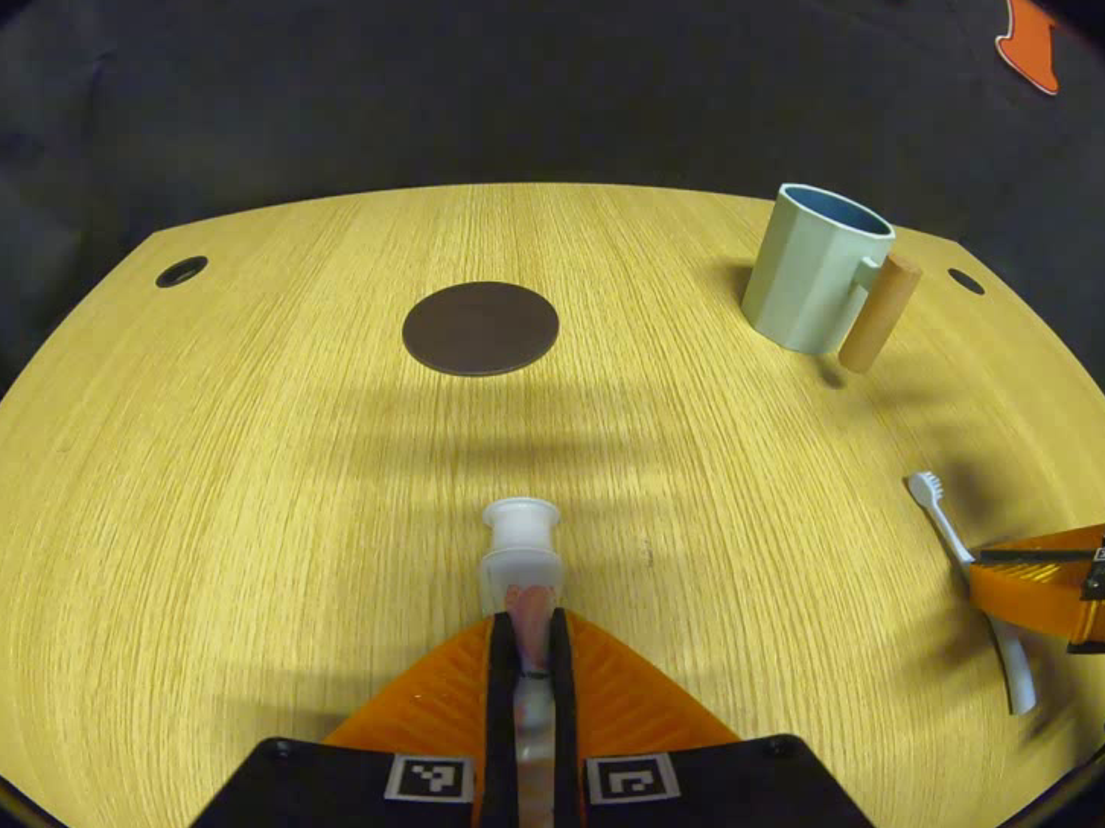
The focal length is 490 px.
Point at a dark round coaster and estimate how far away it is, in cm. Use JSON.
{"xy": [480, 328], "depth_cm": 30.3}
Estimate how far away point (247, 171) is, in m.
0.396
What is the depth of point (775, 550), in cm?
21.0
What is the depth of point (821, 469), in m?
0.240
